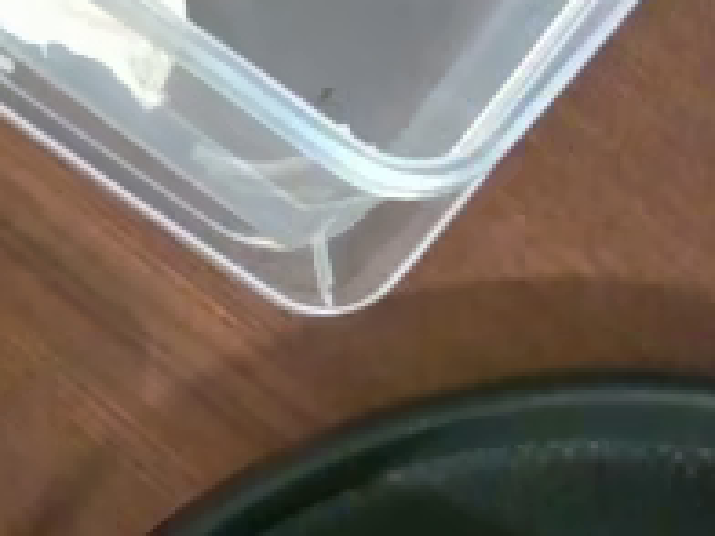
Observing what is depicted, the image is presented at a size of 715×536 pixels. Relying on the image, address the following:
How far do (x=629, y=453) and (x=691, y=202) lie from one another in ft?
0.23

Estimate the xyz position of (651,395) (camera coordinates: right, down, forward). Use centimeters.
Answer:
(6.7, 3.1, 30.5)

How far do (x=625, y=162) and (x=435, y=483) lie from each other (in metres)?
0.10

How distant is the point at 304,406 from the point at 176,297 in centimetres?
4.2

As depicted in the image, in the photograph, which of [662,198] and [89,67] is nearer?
[89,67]

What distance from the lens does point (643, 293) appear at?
327 mm

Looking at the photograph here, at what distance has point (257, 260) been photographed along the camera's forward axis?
0.30 metres

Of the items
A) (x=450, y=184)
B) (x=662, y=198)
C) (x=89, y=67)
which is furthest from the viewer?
(x=662, y=198)

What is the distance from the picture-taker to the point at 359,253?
30.5 centimetres

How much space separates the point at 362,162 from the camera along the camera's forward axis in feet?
0.67

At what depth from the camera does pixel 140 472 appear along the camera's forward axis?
285 mm

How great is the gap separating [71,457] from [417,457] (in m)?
0.08

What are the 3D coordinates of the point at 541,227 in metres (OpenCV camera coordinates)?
(0.044, -0.009, 0.324)

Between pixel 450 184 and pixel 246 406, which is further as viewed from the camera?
pixel 246 406

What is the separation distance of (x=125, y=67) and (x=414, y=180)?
0.11 metres

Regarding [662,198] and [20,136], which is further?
[662,198]

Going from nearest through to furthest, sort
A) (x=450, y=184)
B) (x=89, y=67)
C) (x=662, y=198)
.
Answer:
1. (x=450, y=184)
2. (x=89, y=67)
3. (x=662, y=198)

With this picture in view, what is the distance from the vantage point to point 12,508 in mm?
275

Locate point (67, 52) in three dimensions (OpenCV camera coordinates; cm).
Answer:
(-7.1, -5.3, 29.1)

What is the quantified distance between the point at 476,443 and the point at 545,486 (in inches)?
0.84

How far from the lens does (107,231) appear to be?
29.4cm

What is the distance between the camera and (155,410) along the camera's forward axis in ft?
0.95

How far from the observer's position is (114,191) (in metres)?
0.29
